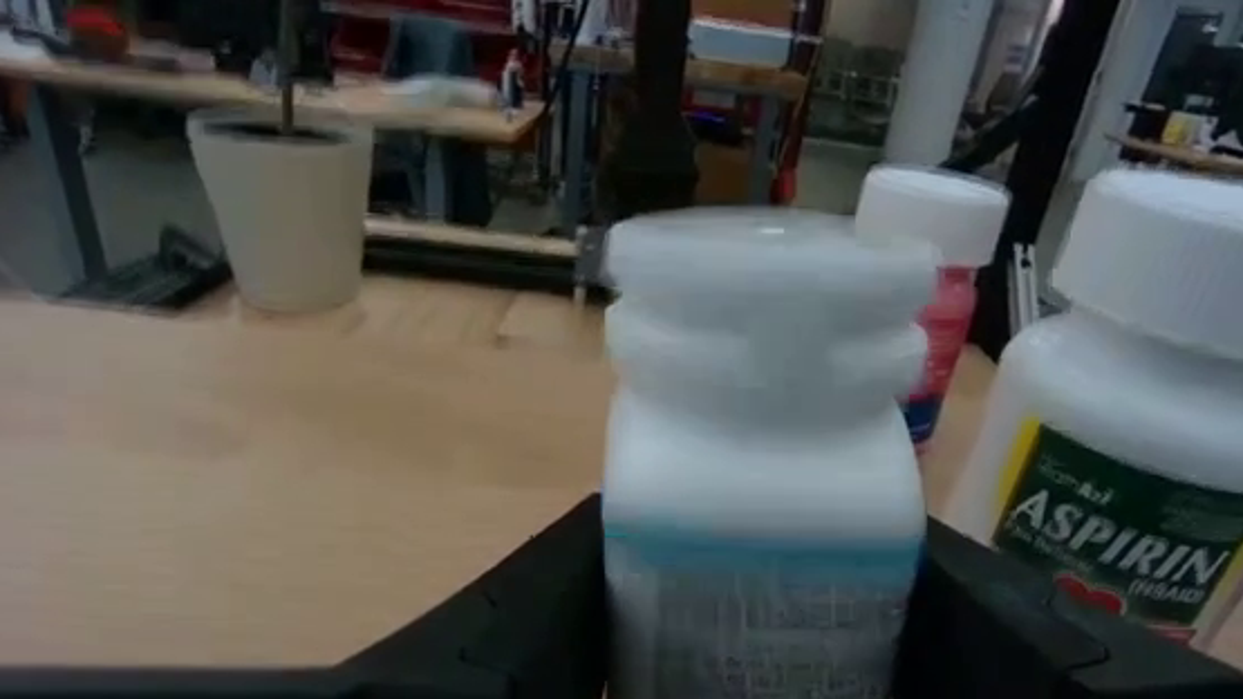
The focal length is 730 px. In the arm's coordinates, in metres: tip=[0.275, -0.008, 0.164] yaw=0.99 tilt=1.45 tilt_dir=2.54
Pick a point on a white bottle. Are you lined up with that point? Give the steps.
White bottle: at (760, 516)
Where the gripper would land if it went straight down: (748, 536)
Offset right in the picture: about -0.005 m
Offset up in the picture: about -0.027 m (as if seen from straight overhead; perspective puts the point's pixel above the landing spot)
Picture right, in the arm's axes = (cos(yaw), sin(yaw)) = (cos(0.99), sin(0.99)) = (0.549, 0.836)
Picture up, in the arm's axes = (-sin(yaw), cos(yaw)) = (-0.836, 0.549)
Move = offset right * picture right + offset up * picture up = -0.005 * (0.549, 0.836) + (-0.027) * (-0.836, 0.549) = (0.020, -0.019) m
Target = tip + move = (0.275, -0.008) + (0.020, -0.019) = (0.295, -0.027) m
Distance to move = sqrt(0.020^2 + (-0.019)^2) = 0.028 m
Lined up (within 0.02 m)? 0.028 >= 0.02, so no
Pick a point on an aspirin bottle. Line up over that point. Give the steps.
Aspirin bottle: at (1172, 437)
Where the gripper would land if it went straight down: (748, 536)
Offset right in the picture: about 0.059 m
Offset up in the picture: about 0.003 m
Picture right, in the arm's axes = (cos(yaw), sin(yaw)) = (cos(0.99), sin(0.99)) = (0.549, 0.836)
Picture up, in the arm's axes = (-sin(yaw), cos(yaw)) = (-0.836, 0.549)
Move = offset right * picture right + offset up * picture up = 0.059 * (0.549, 0.836) + 0.003 * (-0.836, 0.549) = (0.030, 0.051) m
Target = tip + move = (0.275, -0.008) + (0.030, 0.051) = (0.305, 0.043) m
Distance to move = sqrt(0.030^2 + 0.051^2) = 0.059 m
Lined up to begin with (within 0.02 m)? 0.059 >= 0.02, so no
